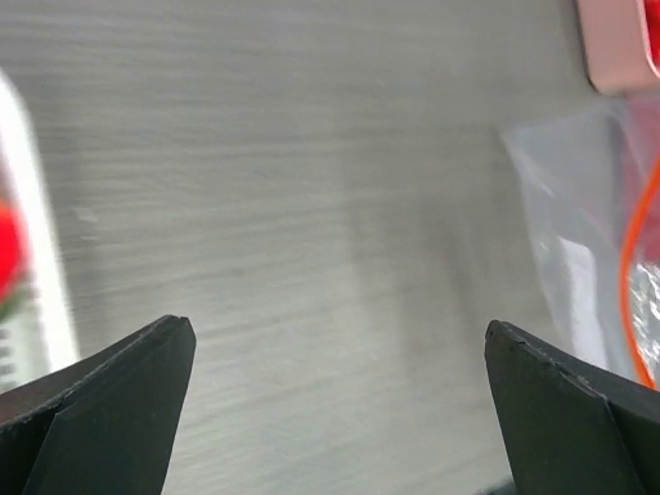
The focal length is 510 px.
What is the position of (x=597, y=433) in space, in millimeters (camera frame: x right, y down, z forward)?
(45, 31, 81)

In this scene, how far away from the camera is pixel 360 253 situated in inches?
18.75

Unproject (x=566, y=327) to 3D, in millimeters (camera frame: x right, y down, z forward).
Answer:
(288, 97, 599)

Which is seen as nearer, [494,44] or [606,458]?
[606,458]

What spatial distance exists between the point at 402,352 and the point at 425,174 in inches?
7.17

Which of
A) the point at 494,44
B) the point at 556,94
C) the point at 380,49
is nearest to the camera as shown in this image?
the point at 380,49

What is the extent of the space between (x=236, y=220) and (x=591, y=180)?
0.469 m

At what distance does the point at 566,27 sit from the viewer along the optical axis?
0.633 meters

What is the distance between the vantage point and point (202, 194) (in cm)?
41.3

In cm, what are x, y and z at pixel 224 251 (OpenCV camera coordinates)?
(-8.6, 0.3, 41.8)

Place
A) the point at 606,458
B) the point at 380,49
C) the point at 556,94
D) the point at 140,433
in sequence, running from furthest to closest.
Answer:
the point at 556,94 > the point at 380,49 > the point at 140,433 > the point at 606,458

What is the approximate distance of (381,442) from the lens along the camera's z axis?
0.473m

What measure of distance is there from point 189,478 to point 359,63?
0.396 m

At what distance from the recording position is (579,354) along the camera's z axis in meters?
0.607

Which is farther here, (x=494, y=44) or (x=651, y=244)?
(x=651, y=244)

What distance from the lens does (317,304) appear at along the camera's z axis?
452 millimetres

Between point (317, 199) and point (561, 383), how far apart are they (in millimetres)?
375

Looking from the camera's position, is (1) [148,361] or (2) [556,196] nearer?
(1) [148,361]

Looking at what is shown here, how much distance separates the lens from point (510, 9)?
588 mm

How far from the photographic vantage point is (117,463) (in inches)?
3.92

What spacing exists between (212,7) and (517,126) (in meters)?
0.356

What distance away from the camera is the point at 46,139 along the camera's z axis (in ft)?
1.203

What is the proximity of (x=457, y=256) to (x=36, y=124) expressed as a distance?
39.1 centimetres
